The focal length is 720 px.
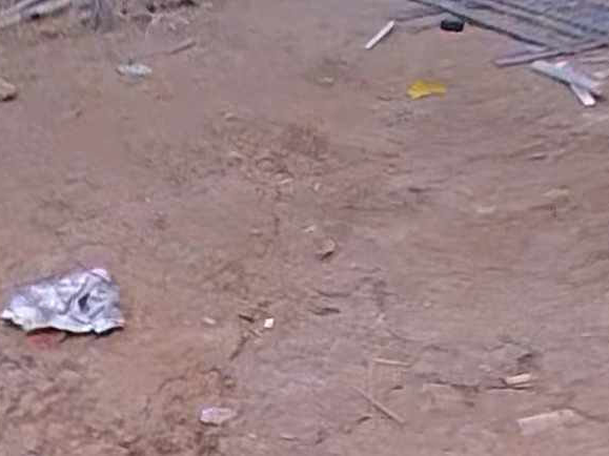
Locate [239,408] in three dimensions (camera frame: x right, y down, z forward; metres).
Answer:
(-0.099, 0.275, 1.111)

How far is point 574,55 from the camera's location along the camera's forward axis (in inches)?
78.46

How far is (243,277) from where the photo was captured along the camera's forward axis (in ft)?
4.582

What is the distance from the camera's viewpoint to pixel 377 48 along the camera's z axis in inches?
78.67

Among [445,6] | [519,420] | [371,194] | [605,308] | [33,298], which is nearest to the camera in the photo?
[519,420]

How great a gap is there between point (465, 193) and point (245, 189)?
0.508 m

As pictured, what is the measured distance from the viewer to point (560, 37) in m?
2.058

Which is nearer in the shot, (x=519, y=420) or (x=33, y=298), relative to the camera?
(x=519, y=420)

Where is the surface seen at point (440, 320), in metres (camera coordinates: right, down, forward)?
(0.228, 0.156, 1.206)

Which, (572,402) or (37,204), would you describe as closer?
(572,402)

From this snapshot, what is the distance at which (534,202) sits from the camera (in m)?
1.465

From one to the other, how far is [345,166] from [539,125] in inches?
18.67

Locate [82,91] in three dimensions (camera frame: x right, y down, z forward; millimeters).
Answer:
(-819, -503, 2719)

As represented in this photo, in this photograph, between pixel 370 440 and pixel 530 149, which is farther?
pixel 530 149

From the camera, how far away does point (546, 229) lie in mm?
1390

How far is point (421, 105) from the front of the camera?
190.1 centimetres

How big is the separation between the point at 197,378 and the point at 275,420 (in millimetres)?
190

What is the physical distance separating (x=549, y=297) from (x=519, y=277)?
81 mm

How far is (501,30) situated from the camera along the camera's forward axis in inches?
84.69

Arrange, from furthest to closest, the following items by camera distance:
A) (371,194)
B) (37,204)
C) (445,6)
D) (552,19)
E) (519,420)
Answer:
(445,6)
(552,19)
(37,204)
(371,194)
(519,420)

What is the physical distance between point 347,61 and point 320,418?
4.882 ft

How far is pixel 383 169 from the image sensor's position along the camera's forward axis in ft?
5.458

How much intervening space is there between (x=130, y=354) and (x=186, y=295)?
0.167 meters
